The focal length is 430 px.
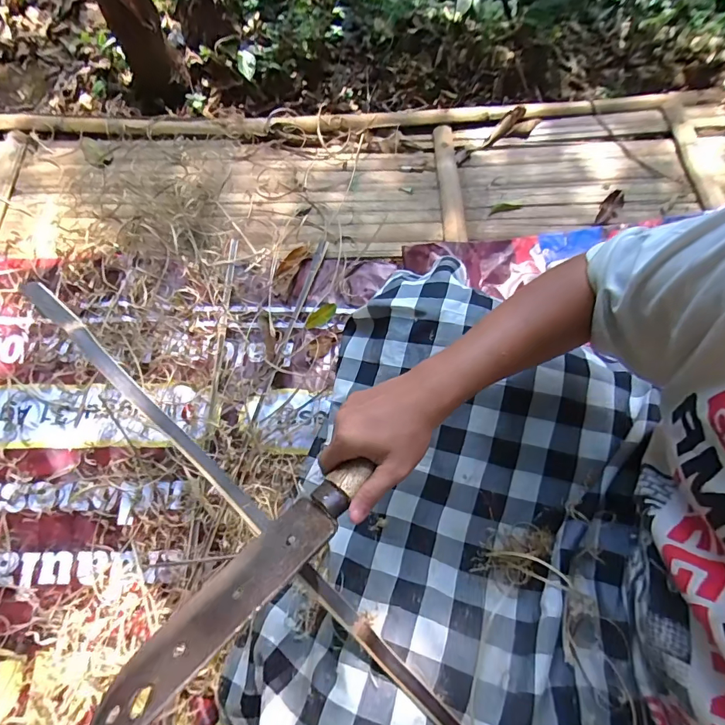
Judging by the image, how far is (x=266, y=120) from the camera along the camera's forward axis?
2.924 feet

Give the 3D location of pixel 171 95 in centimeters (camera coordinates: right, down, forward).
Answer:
(-67.8, -94.9, 154.6)

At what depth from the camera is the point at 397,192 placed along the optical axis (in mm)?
840

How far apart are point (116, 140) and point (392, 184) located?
57.2cm

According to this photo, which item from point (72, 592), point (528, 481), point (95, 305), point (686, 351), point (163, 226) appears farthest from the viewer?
point (163, 226)

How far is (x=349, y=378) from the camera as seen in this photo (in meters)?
0.55

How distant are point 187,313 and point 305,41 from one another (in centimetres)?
140.8

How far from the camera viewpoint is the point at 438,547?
46.4 centimetres

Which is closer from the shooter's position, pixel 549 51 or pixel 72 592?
pixel 72 592

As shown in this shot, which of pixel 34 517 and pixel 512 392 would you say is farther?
pixel 34 517

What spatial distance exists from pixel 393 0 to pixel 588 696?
2346mm

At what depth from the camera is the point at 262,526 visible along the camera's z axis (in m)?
0.40

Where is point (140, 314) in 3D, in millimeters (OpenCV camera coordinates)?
(-368, -79, 720)

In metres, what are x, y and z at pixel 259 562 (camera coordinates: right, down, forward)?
(-0.084, 0.162, 0.352)

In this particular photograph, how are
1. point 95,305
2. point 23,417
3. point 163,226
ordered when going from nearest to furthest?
point 23,417, point 95,305, point 163,226

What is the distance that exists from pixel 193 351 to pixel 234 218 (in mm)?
267

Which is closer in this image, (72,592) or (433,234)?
(72,592)

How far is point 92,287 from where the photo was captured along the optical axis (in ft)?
2.46

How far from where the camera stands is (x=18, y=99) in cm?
164.7

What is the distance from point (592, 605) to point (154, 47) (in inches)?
73.75

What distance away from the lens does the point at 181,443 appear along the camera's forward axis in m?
0.42

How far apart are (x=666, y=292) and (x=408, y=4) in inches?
81.64

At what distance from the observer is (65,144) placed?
2.927 feet
